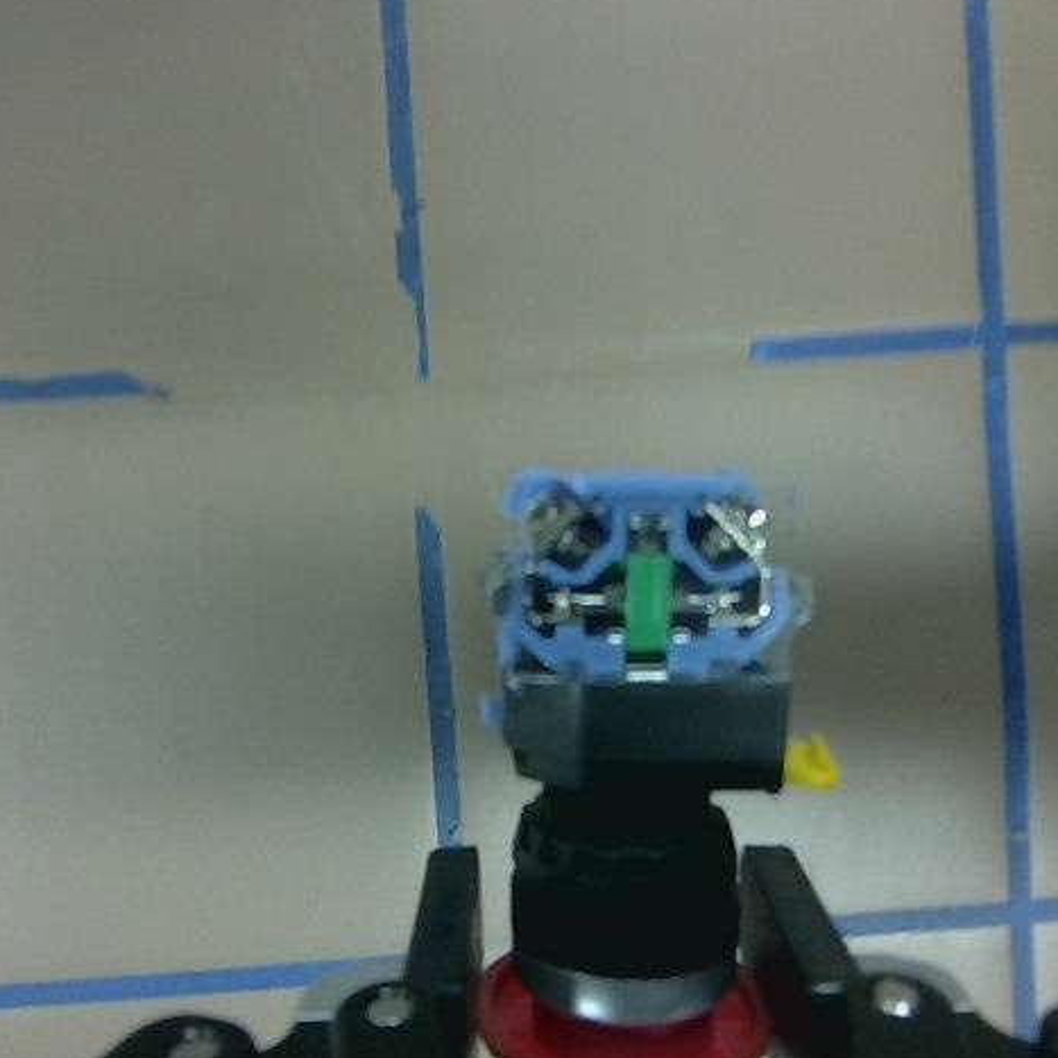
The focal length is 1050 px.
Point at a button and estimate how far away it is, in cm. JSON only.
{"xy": [640, 642], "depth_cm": 12.9}
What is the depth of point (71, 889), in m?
0.438
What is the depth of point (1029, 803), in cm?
45.3
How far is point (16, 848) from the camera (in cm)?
43.8
